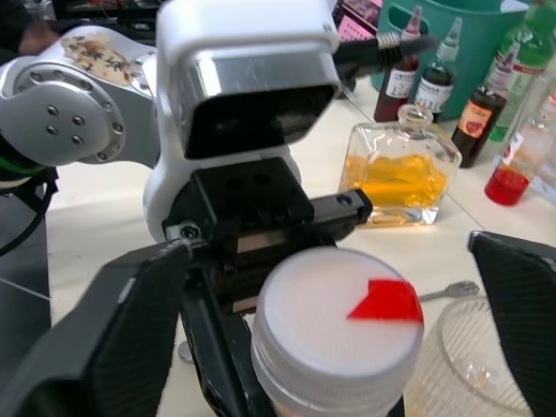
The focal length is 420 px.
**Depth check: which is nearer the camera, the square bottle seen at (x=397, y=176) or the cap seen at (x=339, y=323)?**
Going with the cap.

